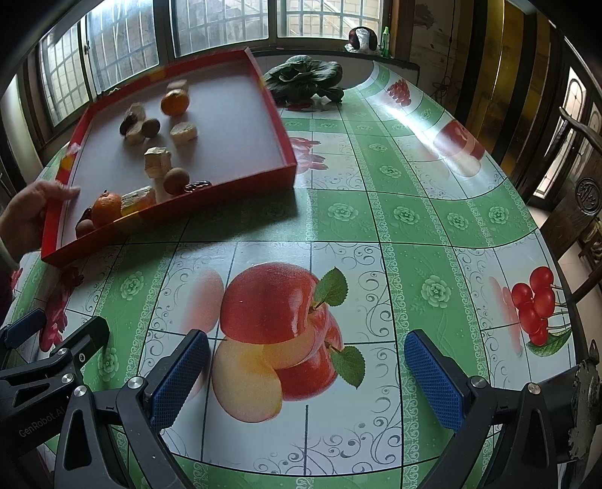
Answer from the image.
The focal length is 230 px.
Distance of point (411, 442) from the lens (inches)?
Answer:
3.2 inches.
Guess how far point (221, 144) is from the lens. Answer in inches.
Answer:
7.6 inches.
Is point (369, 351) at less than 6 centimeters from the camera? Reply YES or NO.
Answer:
NO.
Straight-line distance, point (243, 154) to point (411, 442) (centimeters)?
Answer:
24.4 centimeters.
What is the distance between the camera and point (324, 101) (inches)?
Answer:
14.8 inches.
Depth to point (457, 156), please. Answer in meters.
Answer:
0.203 meters.
